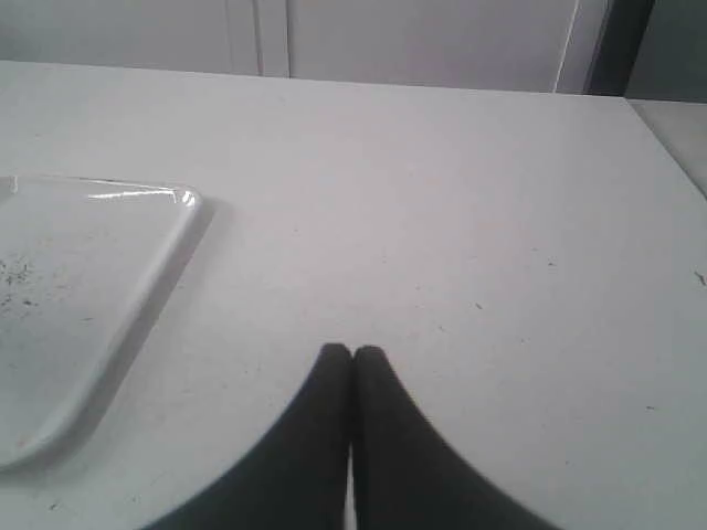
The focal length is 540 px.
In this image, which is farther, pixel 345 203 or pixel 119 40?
pixel 119 40

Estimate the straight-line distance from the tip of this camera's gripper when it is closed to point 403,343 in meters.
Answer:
0.218

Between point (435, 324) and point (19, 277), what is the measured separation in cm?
28.0

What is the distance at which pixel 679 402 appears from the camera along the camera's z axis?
1.003 feet

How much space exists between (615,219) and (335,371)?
41.7 cm

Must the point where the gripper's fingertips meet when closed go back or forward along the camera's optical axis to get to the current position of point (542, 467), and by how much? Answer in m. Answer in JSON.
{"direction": "forward", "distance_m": 0.151}

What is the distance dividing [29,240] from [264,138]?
23.7cm

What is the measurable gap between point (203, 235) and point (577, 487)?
297 millimetres

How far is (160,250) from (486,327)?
9.27 inches

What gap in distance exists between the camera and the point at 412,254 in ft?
1.331

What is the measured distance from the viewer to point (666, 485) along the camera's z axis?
0.266 meters

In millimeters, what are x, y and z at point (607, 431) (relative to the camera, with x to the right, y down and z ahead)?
(134, 99, 289)

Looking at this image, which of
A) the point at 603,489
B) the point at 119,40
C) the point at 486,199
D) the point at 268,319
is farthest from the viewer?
the point at 119,40

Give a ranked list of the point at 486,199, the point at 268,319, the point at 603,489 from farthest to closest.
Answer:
the point at 486,199
the point at 268,319
the point at 603,489

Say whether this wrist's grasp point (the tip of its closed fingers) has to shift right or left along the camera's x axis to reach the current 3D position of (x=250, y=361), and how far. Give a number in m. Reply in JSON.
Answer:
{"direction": "left", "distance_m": 0.059}

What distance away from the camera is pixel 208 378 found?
1.014ft

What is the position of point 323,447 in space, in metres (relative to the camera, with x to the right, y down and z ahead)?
(-0.004, 0.029, 0.077)

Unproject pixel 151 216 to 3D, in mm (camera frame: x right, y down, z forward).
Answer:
(-158, -20, 433)

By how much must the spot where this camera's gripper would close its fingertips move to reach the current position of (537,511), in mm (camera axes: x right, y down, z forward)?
(86, 92, 133)

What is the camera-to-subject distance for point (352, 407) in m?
0.093

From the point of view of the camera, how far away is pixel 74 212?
434 mm

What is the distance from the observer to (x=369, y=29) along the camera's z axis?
74.3cm

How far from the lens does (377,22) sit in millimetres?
738

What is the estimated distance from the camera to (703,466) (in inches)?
10.81

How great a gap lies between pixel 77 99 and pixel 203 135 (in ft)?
0.575

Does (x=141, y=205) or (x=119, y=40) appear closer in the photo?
(x=141, y=205)

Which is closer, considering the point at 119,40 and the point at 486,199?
the point at 486,199
